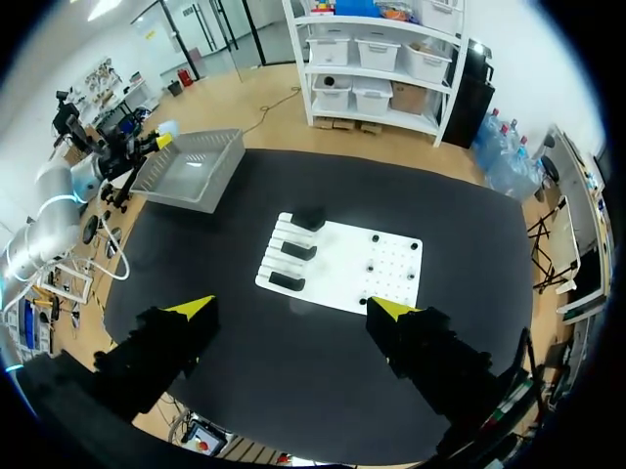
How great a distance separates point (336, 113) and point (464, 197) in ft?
4.62

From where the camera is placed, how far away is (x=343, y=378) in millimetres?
279

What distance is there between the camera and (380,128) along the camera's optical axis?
4.868 feet

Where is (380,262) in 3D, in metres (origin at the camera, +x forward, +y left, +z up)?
(0.353, -0.144, -0.062)

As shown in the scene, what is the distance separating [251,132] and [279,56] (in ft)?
6.49

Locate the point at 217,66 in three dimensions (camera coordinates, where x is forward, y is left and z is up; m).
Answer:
(2.739, 1.542, 3.005)

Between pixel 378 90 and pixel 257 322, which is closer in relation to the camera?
pixel 257 322

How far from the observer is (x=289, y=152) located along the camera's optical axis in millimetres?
517

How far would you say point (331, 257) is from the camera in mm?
373

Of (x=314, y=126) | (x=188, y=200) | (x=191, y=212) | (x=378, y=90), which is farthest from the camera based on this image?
(x=314, y=126)

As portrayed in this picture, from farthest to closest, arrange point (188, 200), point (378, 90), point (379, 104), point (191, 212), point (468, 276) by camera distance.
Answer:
point (379, 104)
point (378, 90)
point (191, 212)
point (188, 200)
point (468, 276)

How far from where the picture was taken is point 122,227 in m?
1.51

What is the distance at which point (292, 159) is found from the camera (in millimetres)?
503

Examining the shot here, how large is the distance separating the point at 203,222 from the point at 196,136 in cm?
29.7

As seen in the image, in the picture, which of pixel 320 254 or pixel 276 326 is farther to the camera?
pixel 320 254

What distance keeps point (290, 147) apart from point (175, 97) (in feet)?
10.58

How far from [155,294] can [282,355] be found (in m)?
0.34

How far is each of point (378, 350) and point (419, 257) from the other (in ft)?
0.61

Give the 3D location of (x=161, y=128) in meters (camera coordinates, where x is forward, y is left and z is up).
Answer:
(0.357, 0.320, 0.230)

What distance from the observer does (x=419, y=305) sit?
12.18 inches

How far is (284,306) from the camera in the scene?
35.2 cm

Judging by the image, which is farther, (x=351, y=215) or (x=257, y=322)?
(x=351, y=215)

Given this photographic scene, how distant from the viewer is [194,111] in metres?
2.28
